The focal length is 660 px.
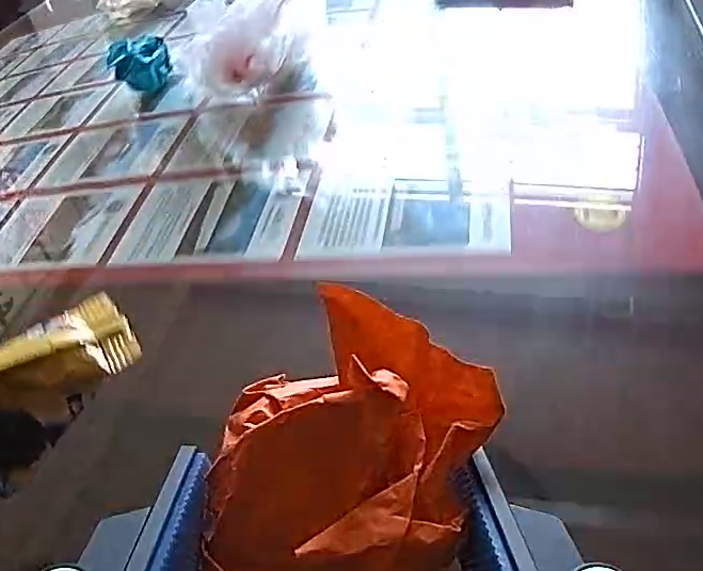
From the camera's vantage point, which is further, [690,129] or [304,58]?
[304,58]

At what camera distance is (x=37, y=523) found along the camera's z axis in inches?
8.40

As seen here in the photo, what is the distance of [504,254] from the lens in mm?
275

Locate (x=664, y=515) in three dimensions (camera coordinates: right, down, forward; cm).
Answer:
(9.7, 7.0, 17.7)

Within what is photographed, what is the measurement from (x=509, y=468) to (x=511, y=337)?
0.187ft

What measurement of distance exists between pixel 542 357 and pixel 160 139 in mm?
298

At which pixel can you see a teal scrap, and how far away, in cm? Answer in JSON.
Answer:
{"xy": [141, 64], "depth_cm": 45.1}

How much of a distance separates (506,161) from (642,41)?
7.40 inches

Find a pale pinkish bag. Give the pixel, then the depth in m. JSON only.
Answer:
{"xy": [258, 35], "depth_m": 0.372}

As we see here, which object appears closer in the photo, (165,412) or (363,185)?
(165,412)

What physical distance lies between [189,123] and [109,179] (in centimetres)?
6.9

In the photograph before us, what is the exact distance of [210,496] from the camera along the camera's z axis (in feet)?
0.363

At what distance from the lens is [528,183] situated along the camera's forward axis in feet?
1.011

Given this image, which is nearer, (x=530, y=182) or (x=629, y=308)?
(x=629, y=308)

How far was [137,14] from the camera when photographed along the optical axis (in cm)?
67.5

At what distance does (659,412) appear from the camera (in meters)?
0.204

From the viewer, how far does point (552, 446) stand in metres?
0.204

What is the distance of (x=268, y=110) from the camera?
41.4 cm

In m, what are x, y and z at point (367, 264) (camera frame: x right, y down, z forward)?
(0.007, -0.009, 0.286)
